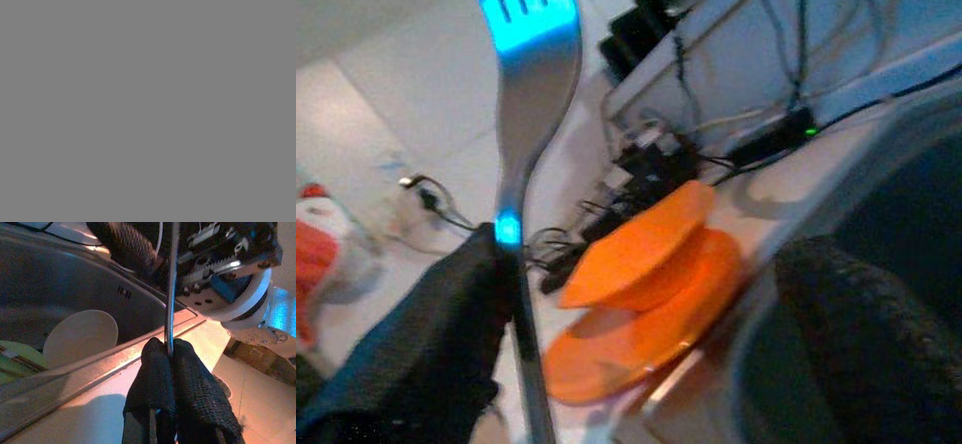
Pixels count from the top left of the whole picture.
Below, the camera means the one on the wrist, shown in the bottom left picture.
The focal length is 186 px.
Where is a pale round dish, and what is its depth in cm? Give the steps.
Location: (81, 335)
Edge pixels: (43, 349), (116, 322)
Size in pixels = sqrt((116 - 43)^2 + (349 - 322)^2) = 78 px
Actual size: about 16.6 cm
Distance = focal length * actual size / size in pixels = 186 * 16.6 / 78 = 39.6 cm
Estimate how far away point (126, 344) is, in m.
0.22
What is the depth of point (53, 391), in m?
0.13
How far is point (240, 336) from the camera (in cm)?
18.9
